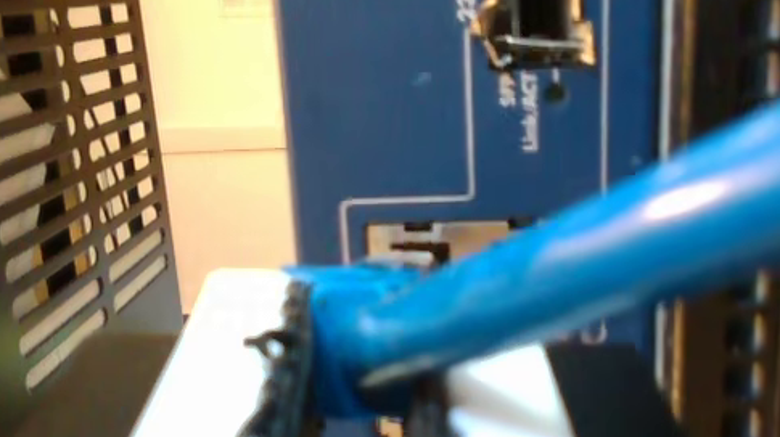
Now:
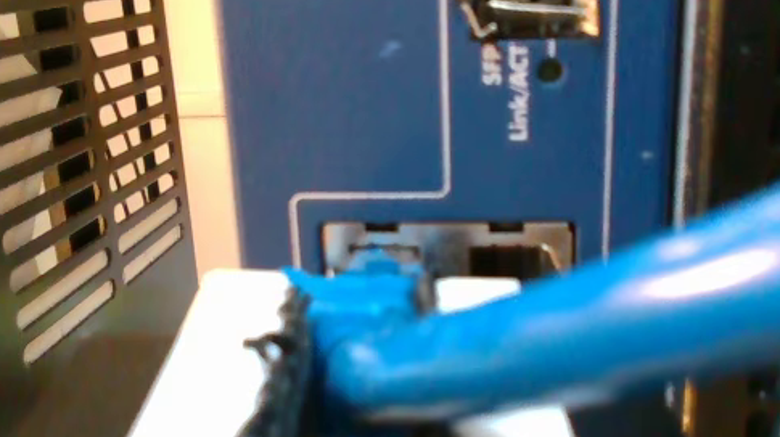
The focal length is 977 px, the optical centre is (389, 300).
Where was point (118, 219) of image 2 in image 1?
[108, 249]
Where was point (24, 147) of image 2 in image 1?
[22, 181]
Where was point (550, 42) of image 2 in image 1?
[555, 71]
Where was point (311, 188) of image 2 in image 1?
[357, 195]
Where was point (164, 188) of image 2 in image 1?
[148, 221]
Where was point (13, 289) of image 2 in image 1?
[15, 318]
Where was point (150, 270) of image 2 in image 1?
[137, 299]
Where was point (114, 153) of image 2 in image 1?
[104, 187]
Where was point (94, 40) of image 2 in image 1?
[83, 79]
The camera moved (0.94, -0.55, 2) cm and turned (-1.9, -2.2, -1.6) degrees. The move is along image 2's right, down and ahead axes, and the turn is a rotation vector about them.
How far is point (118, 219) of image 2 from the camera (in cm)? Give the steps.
Match in image 1: (108, 249)
Lens distortion: small
Without the rotation = (108, 249) rotated by (1.9, 2.2, 1.6) degrees = (150, 210)
Parallax in x = 150 − 118 = 32 px
Pixels from centre = 150 − 389 = -239 px
Depth = (focal length × move right − pixels from centre × move ahead) / parallax = (977 × 0.94 − (-239) × 2) / 32 = (918.38 − (-478)) / 32 = 1396.38 / 32 = 43.6 cm
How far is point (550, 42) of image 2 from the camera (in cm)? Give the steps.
Match in image 1: (555, 71)
Lens distortion: small
Without the rotation = (555, 71) rotated by (1.9, 2.2, 1.6) degrees = (602, 40)
Parallax in x = 602 − 550 = 52 px
Pixels from centre = 602 − 389 = 213 px
Depth = (focal length × move right − pixels from centre × move ahead) / parallax = (977 × 0.94 − 213 × 2) / 52 = (918.38 − 426) / 52 = 492.38 / 52 = 9.5 cm
